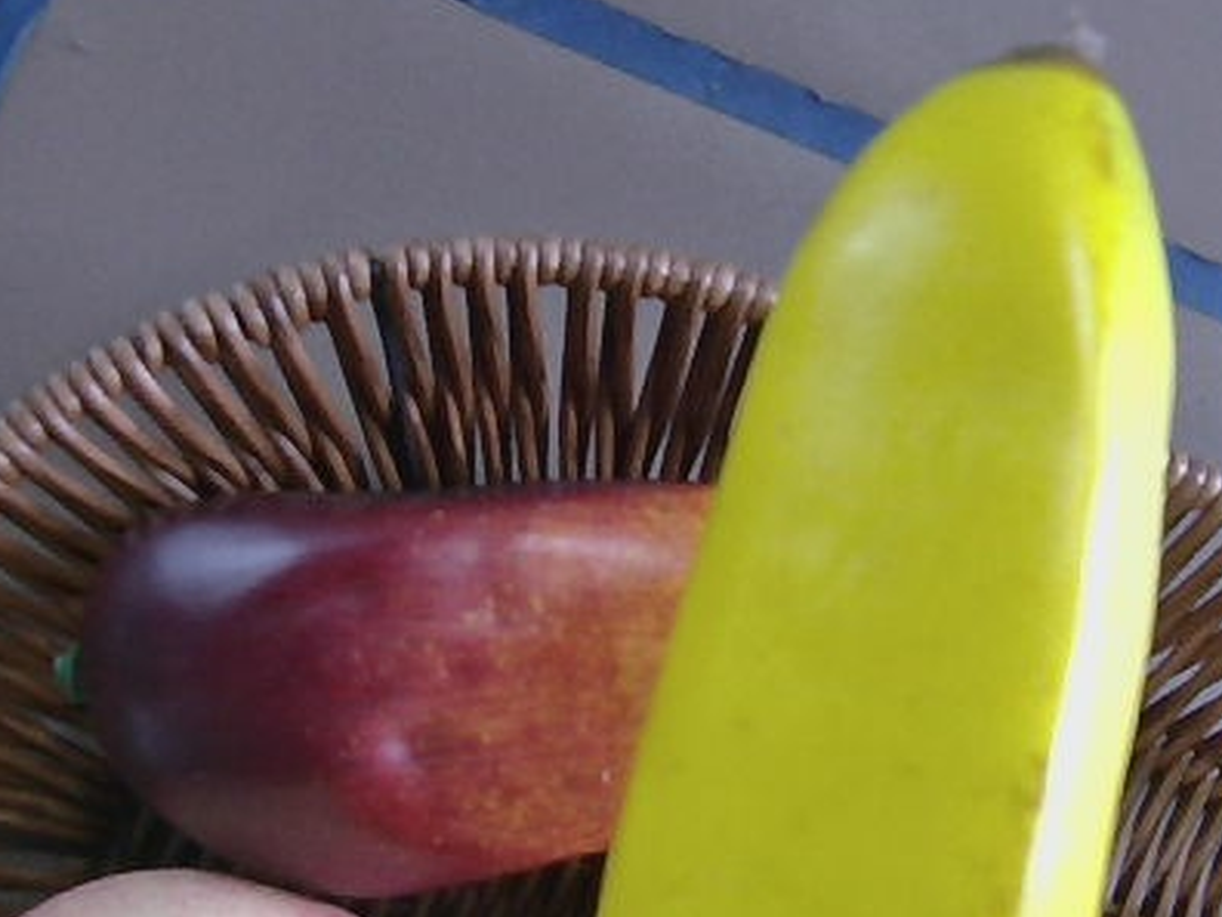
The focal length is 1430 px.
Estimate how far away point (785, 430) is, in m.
0.125
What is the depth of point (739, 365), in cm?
21.6
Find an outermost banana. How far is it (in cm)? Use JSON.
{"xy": [856, 875], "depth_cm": 11.4}
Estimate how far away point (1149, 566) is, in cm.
12.1
